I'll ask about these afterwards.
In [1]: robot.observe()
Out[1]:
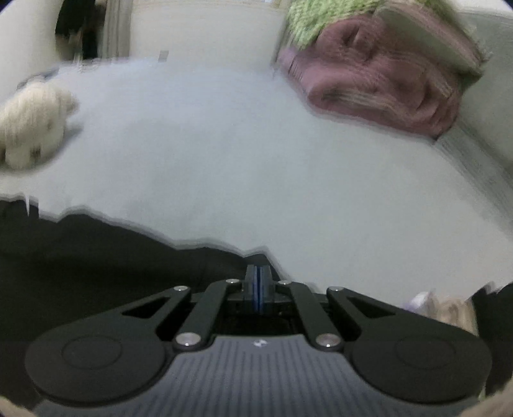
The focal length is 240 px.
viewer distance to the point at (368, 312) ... 2.8 inches
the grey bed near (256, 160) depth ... 12.1 inches
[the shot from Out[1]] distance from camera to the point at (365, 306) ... 2.9 inches
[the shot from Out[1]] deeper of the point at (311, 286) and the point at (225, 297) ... The point at (311, 286)
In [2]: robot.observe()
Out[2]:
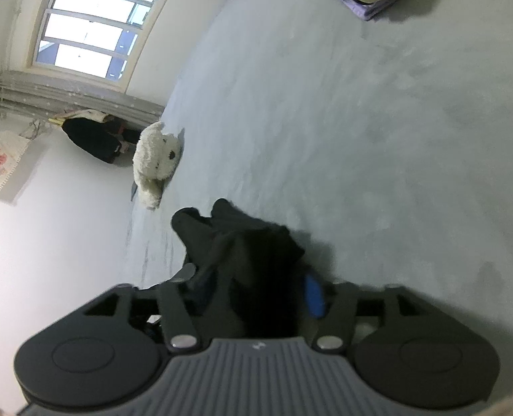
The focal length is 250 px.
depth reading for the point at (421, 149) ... 4.3 inches
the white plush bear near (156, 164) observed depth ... 23.2 inches
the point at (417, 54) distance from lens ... 4.5 inches
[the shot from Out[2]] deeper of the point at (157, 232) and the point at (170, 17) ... The point at (170, 17)
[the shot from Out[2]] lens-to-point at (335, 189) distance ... 6.3 inches
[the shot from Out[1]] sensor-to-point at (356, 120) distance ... 21.0 inches
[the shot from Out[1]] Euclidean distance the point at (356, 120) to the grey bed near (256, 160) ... 14.8 inches
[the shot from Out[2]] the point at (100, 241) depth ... 71.0 inches
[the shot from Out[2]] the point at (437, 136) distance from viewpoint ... 4.0 inches
